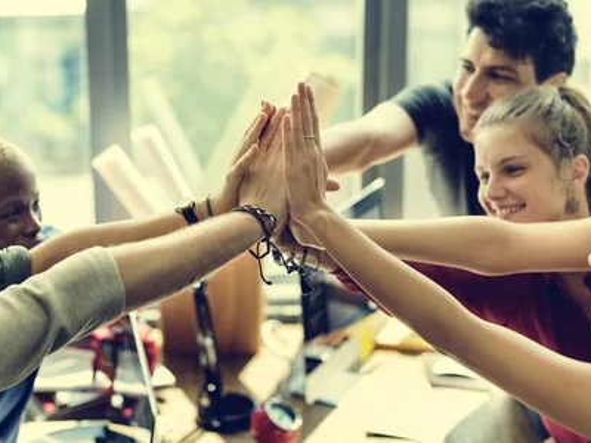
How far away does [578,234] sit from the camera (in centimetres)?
142

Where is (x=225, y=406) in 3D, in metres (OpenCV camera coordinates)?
(-0.15, 0.39, 1.85)

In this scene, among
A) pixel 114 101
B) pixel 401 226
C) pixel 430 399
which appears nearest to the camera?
pixel 401 226

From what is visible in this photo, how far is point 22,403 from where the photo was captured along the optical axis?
151 centimetres

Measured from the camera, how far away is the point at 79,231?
4.86ft

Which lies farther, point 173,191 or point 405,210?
point 405,210

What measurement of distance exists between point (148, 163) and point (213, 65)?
50 centimetres

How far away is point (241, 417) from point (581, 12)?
1490 mm

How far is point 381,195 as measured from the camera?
2.36m

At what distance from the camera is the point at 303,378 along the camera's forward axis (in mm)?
1914

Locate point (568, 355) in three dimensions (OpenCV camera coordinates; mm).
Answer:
(448, 220, 1444)

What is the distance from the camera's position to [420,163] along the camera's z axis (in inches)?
96.7

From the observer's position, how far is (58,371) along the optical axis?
192 cm

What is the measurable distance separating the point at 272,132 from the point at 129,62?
3.33 feet

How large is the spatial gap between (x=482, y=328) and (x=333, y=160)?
74cm

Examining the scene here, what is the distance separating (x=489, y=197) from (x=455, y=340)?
1.69ft

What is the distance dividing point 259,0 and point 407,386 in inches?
45.1

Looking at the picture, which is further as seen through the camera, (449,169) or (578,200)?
(449,169)

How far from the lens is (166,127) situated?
2392 millimetres

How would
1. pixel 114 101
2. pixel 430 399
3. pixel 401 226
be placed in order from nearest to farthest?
pixel 401 226 < pixel 430 399 < pixel 114 101

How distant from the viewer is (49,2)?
2324 millimetres

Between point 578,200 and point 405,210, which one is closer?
point 578,200

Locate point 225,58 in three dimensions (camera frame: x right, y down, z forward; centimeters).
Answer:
(-20, -46, 245)
